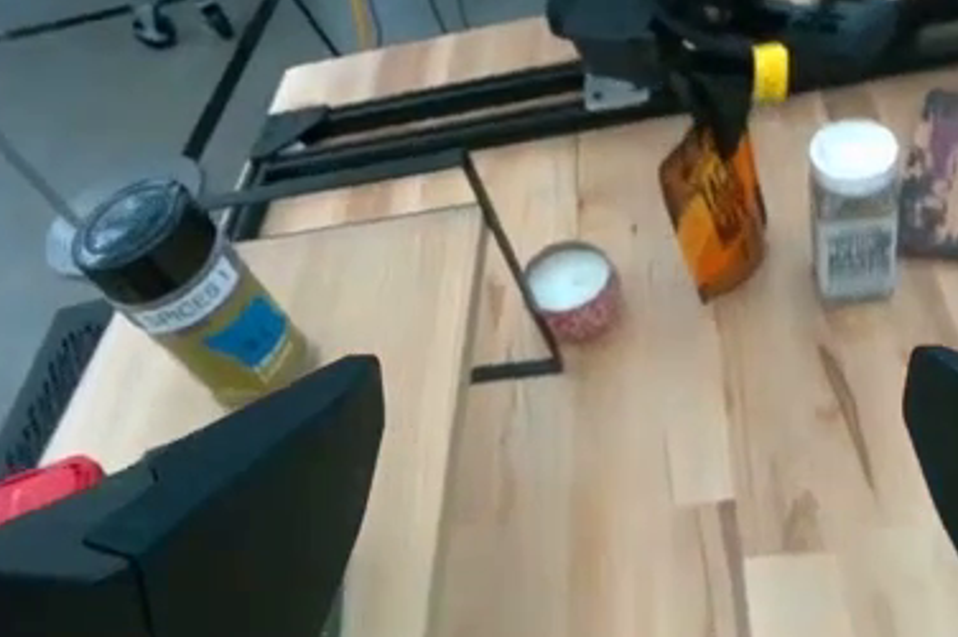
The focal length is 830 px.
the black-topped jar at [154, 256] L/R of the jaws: left
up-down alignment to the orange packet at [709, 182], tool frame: 7.6 centimeters down
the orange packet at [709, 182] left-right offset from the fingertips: 6.3 centimeters right
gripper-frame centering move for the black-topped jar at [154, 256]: 15.7 centimeters left, 4.5 centimeters down
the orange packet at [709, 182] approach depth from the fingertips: 37.0 centimeters
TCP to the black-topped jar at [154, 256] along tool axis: 16.6 centimeters
